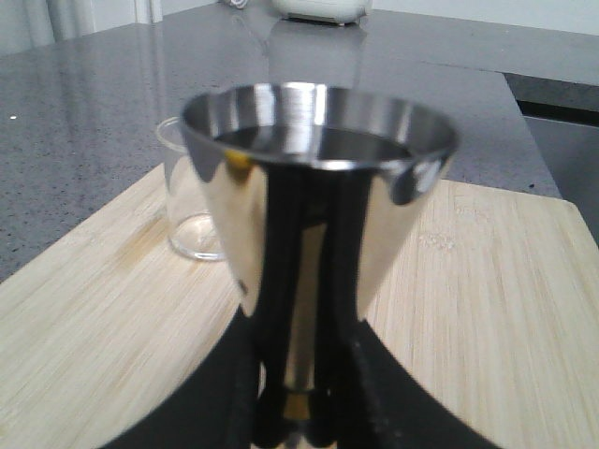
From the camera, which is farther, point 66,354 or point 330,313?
point 66,354

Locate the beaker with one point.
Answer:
(192, 201)

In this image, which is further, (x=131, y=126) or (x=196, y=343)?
(x=131, y=126)

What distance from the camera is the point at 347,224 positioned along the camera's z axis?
0.063 m

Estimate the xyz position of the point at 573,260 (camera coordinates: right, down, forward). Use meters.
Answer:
(0.149, 0.030, 0.255)

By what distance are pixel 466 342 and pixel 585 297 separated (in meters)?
0.077

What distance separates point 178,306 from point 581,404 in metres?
0.163

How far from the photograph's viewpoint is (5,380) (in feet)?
0.538

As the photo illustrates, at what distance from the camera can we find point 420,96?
0.576m

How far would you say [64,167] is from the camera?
341 mm

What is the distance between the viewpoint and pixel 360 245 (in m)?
0.066

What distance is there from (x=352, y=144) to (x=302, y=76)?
1.756 feet

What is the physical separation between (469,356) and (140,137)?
319 millimetres

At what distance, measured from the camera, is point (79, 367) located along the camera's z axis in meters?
0.171

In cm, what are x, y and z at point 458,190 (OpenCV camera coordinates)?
(10.9, -1.0, 31.9)

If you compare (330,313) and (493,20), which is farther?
(493,20)

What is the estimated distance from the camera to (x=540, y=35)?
43.49 inches

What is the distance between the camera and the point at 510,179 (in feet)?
1.266

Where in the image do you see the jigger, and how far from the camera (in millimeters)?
[313,201], 60 millimeters
